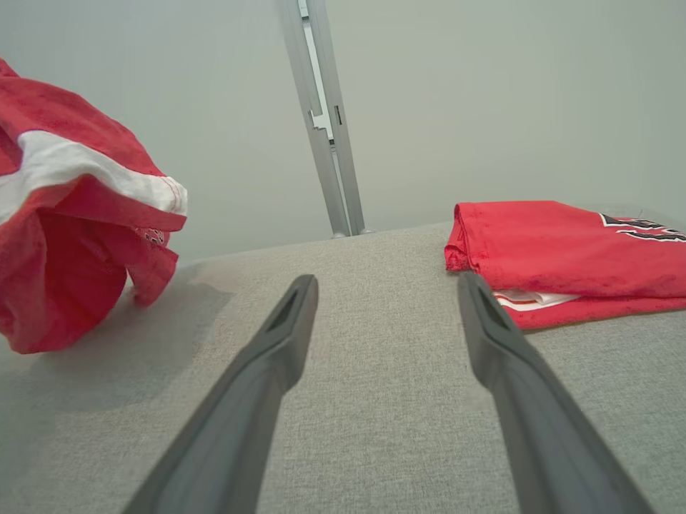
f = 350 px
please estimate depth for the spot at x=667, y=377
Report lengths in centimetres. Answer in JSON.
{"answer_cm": 20.7}
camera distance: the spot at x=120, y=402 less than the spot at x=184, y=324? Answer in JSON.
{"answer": true}
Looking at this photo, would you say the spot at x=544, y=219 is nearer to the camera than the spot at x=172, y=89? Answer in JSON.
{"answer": true}
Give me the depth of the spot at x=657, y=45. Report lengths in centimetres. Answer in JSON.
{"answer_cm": 57.4}
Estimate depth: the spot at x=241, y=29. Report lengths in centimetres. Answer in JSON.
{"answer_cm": 62.5}
